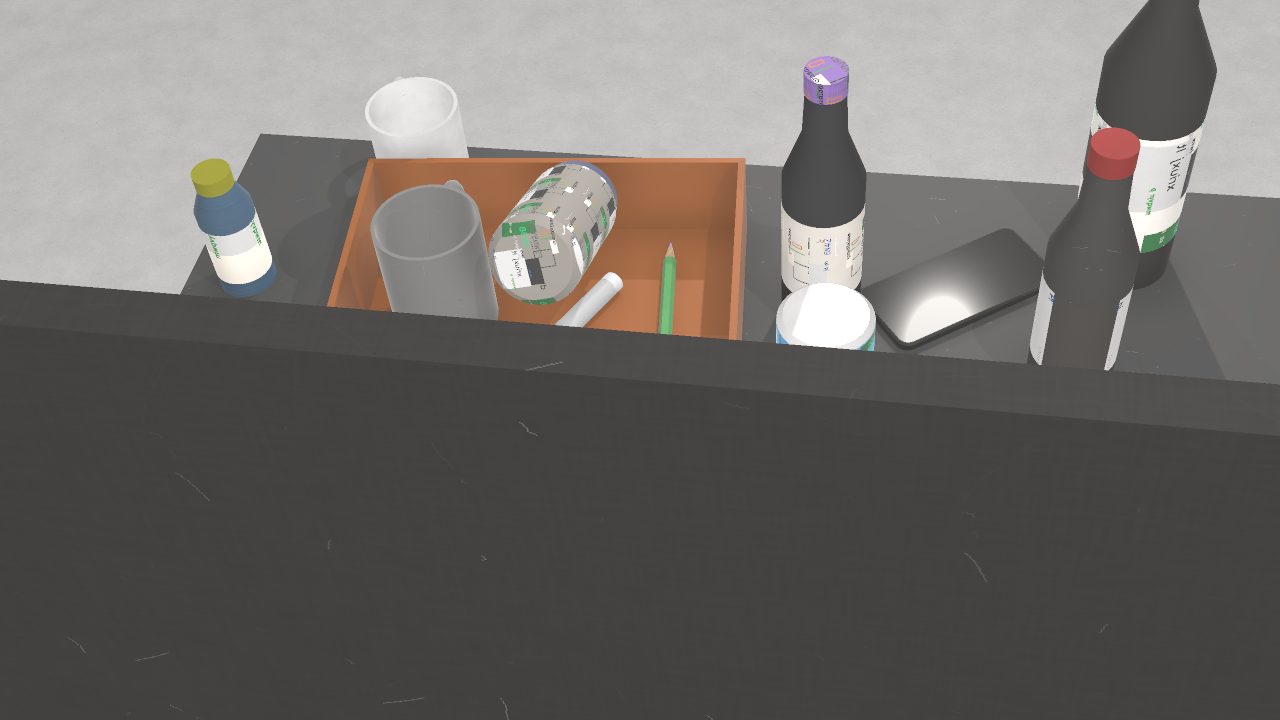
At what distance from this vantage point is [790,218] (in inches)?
44.02

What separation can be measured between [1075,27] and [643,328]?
166.7 cm

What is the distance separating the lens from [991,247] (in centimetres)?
123.3

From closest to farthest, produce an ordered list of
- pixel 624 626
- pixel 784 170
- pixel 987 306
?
pixel 624 626, pixel 784 170, pixel 987 306

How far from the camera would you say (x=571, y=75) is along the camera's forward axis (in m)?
2.623

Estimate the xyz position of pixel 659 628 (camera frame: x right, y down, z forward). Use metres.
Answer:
(0.007, 0.102, 0.599)

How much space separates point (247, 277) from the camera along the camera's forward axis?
1.251m

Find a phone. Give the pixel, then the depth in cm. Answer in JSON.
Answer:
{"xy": [955, 288], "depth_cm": 120.7}

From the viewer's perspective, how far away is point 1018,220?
1.262 metres

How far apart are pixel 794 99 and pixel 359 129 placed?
0.711 meters

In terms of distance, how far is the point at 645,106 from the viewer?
8.386ft

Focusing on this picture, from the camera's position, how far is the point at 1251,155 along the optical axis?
2.381 metres

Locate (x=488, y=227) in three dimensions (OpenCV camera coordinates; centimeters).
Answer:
(-12.5, -10.9, 129.4)

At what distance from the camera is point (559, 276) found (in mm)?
1115

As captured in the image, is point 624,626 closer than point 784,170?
Yes

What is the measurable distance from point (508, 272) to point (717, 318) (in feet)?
0.591

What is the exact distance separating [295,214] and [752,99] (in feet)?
4.412

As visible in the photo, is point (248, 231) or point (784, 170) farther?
point (248, 231)
